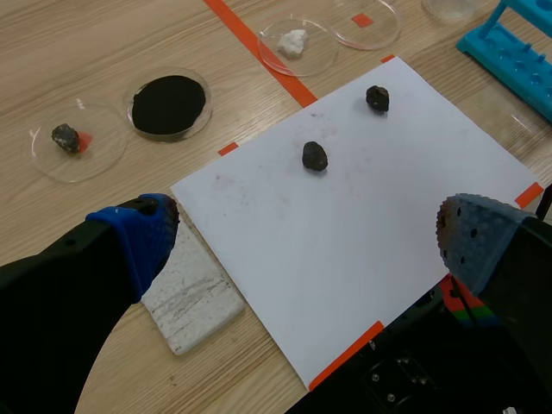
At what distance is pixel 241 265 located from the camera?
0.949 feet

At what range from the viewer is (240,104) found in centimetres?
35.7

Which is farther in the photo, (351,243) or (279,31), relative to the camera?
(279,31)

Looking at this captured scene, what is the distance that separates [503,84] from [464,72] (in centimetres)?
4.5

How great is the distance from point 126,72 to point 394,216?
32.1 centimetres

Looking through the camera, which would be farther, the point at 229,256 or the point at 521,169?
the point at 521,169

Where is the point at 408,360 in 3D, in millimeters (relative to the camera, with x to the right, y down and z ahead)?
(104, 119, 270)

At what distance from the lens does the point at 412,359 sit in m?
0.27

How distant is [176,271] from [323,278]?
4.76 inches

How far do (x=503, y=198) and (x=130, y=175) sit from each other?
35.8 centimetres

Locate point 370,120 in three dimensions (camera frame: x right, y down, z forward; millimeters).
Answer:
(96, -98, 356)

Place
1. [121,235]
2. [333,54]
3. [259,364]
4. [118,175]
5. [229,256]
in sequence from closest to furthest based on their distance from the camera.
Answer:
1. [121,235]
2. [259,364]
3. [229,256]
4. [118,175]
5. [333,54]

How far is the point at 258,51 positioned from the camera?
1.271 feet

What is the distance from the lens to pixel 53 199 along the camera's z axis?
0.31 meters

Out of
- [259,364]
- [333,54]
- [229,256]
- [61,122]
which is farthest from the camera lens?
[333,54]

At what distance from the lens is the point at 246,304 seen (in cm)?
27.7

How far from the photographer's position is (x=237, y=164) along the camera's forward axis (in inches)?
12.93

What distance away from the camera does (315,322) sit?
0.896 ft

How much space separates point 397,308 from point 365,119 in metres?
0.19

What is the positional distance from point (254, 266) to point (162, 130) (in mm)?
167

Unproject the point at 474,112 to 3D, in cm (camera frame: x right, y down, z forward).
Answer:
(21.4, -11.0, 36.7)

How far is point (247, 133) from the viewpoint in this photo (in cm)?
34.3

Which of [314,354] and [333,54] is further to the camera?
[333,54]
